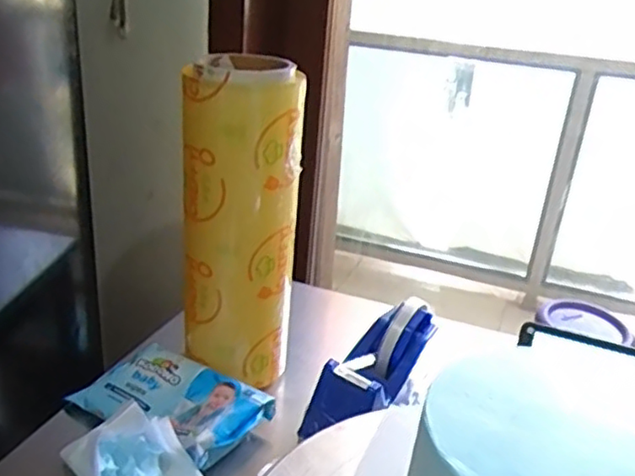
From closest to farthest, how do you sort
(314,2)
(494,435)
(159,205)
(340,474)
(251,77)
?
(494,435)
(340,474)
(251,77)
(314,2)
(159,205)

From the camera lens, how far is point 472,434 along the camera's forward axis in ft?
0.892

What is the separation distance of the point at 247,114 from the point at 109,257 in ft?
1.730

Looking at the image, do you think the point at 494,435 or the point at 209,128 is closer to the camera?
the point at 494,435

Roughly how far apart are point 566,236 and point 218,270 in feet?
6.730

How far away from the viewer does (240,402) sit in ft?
1.947

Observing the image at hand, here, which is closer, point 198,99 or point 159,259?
point 198,99

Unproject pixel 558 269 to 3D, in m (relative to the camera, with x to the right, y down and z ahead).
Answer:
(0.881, 0.117, 2.457)

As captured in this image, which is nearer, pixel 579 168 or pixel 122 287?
pixel 122 287

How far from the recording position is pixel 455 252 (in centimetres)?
264.0

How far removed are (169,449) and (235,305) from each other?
0.145m

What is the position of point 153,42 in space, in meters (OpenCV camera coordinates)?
(-0.235, -0.279, 0.947)

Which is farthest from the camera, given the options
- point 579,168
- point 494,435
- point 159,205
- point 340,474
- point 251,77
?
point 579,168

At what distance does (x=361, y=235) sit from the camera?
2.734m

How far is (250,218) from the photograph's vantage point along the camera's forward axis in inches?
23.20

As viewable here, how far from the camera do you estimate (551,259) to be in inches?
96.16

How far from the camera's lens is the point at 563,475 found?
256 millimetres

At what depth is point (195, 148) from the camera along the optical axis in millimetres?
574

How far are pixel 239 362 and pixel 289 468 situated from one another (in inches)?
10.17

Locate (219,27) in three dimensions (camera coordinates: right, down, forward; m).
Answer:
(-0.123, -0.262, 0.830)

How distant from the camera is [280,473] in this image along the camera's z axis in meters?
0.389

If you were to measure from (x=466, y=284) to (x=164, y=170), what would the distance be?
5.794ft

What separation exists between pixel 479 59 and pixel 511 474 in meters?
2.339
